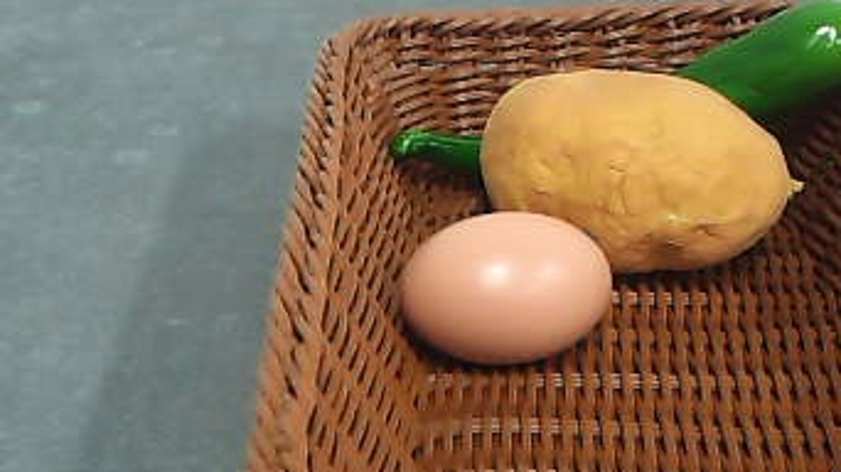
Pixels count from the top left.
### If the green pepper at column 812, row 47 and the egg at column 510, row 286 got mixed up and traded places, where would the egg at column 510, row 286 sit relative to the green pepper at column 812, row 47 afterward, left or right?
right

### If the egg at column 510, row 286 and the green pepper at column 812, row 47 traded places, would the green pepper at column 812, row 47 end up to the left or right of the egg at column 510, row 286?
left

### With y pointing up, when moving the mouse from the egg at column 510, row 286 to the green pepper at column 812, row 47, is the vertical offset negative or positive?
positive

### Suppose the image is a map with north at the bottom. Is the egg at column 510, row 286 north of the green pepper at column 812, row 47?
yes

